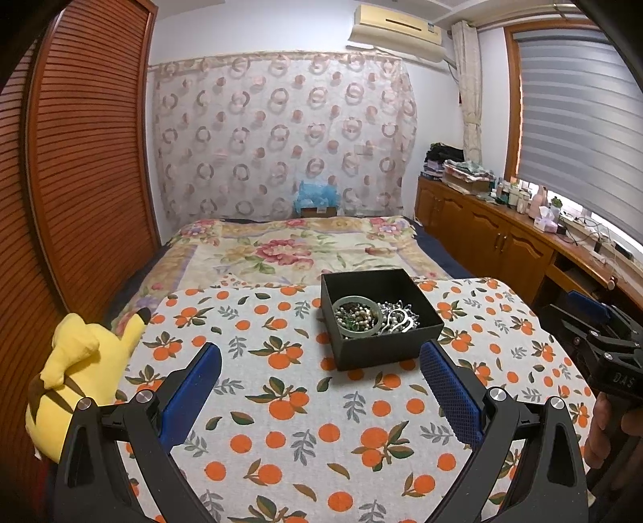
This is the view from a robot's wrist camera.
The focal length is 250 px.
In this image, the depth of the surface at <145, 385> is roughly 0.23 metres.
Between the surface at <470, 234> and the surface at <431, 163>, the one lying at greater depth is the surface at <431, 163>.
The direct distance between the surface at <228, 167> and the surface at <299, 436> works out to 2.09 metres.
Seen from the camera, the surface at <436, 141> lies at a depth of 1.95 metres.
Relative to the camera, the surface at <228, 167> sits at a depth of 1.85 metres.
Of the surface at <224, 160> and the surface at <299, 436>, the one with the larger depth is the surface at <224, 160>.
